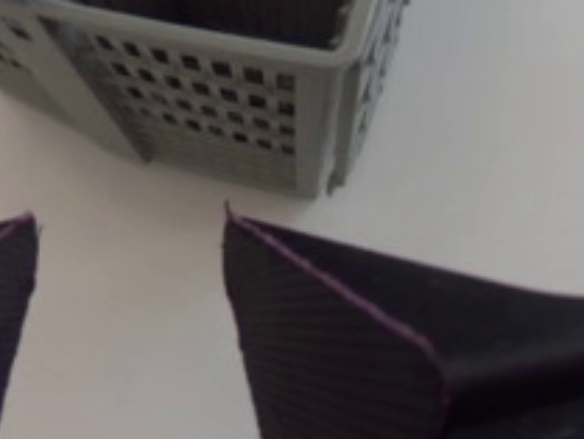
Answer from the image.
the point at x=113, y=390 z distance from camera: 21.2 centimetres
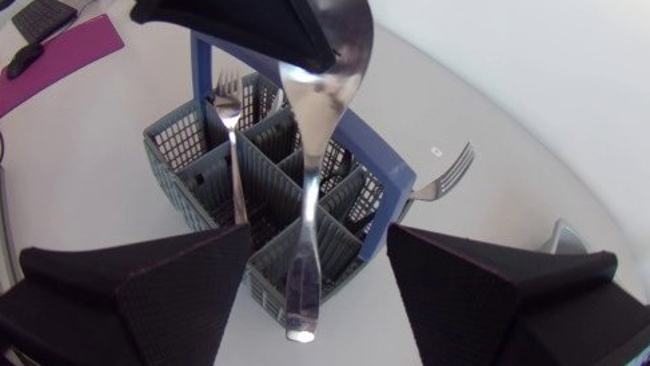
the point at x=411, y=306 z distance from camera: 9.4 centimetres
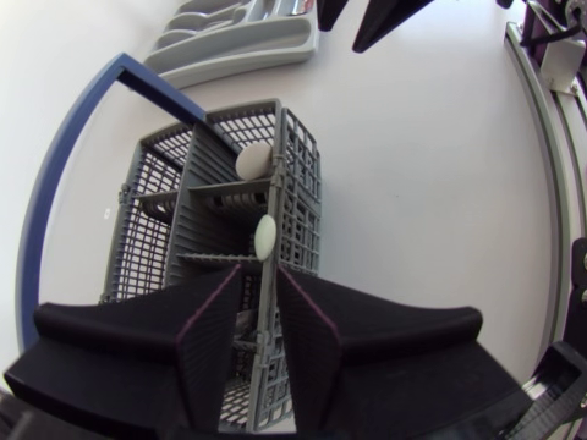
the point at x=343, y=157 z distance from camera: 28.2 centimetres
